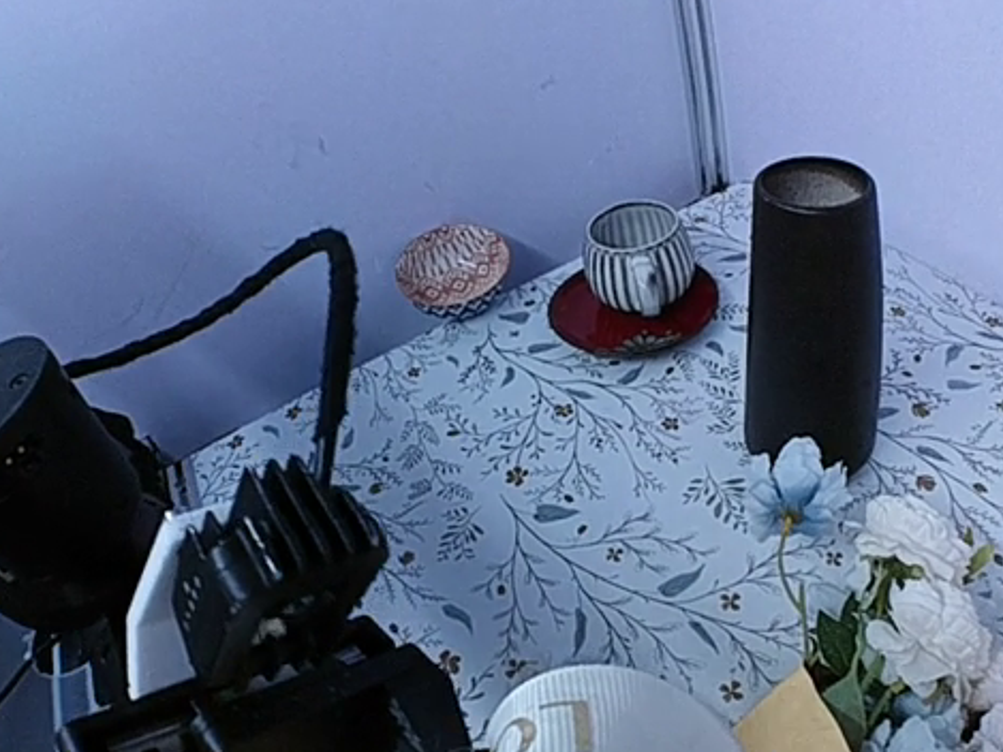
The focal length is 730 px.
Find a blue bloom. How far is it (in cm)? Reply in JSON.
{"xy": [803, 494], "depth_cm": 37.0}
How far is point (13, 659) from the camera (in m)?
0.524
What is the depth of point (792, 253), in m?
0.369
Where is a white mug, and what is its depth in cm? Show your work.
Pixel: (640, 257)
Endpoints: (584, 258), (693, 258)
Apparent span = 693 - 584 = 109 px
Physical span ~ 9.7 cm
Depth = focal length * physical span / apparent span = 730 * 9.7 / 109 = 65.0 cm
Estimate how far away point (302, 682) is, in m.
0.181
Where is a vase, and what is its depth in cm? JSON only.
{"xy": [815, 291], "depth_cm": 37.5}
